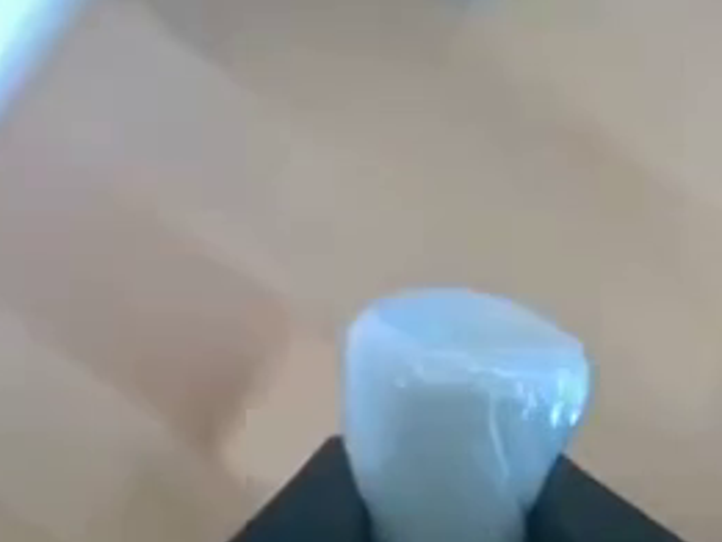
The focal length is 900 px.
> How much farther from the camera is the surface at (89, 34) than the small white plastic-wrapped roll at (452, 454)?
18 cm
> Depth estimate for the surface at (535, 189), please.
27 cm
> How far away from the viewer does the surface at (203, 111) sit?
26 cm
> distance camera the surface at (112, 31)
26 cm
> The surface at (197, 363) is how far from the camera?
25 cm
> Please give distance of the small white plastic-wrapped roll at (452, 454) from the surface at (112, 31).
21 cm
> What is the direct line distance between the surface at (197, 363) and the surface at (89, 34)?
10 cm
> Depth reading at the surface at (170, 178)?
26 cm
